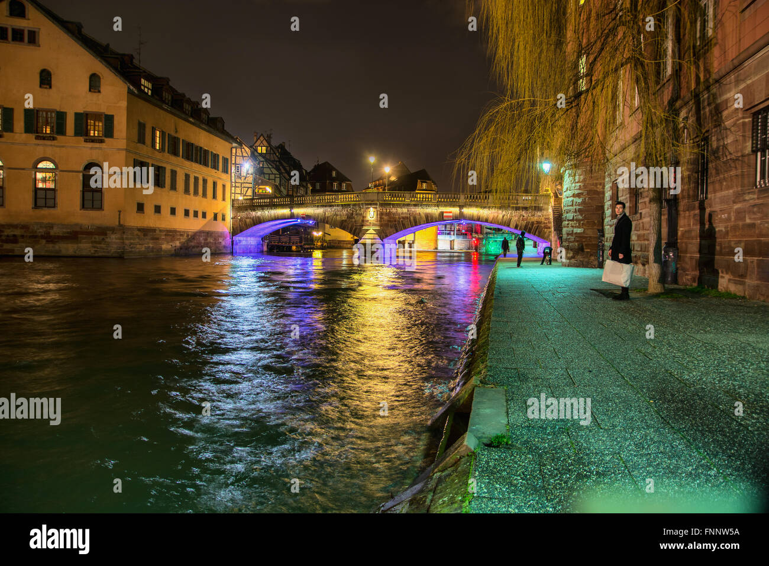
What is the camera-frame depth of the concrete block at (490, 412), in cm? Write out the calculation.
Opposite edges: (484, 387), (484, 444)
True span across the view: about 39.4 cm
Span in pixels = 444 - 387 = 57 px
Focal length: about 500 px
Depth = focal length * true span / span in pixels = 500 * 39.4 / 57 = 345.6 cm
